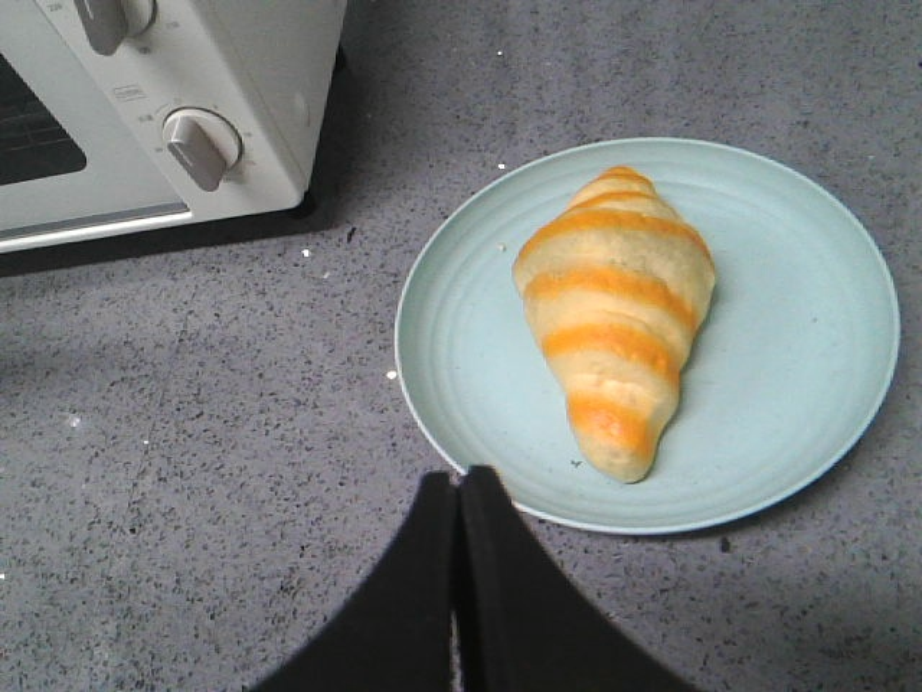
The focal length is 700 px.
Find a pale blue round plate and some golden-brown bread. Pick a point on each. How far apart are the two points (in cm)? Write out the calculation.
Pale blue round plate: at (788, 371), depth ≈ 28.7 cm
Golden-brown bread: at (612, 277), depth ≈ 28.0 cm
Gap across the image ≈ 8.1 cm
Depth gap = 28.7 − 28.0 = 0.7 cm
Distance = √(gap across the image² + depth gap²) = √(8.1² + 0.7²) = 8.1 cm
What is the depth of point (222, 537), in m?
0.304
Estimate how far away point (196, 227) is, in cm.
43.3
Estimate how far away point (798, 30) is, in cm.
41.7
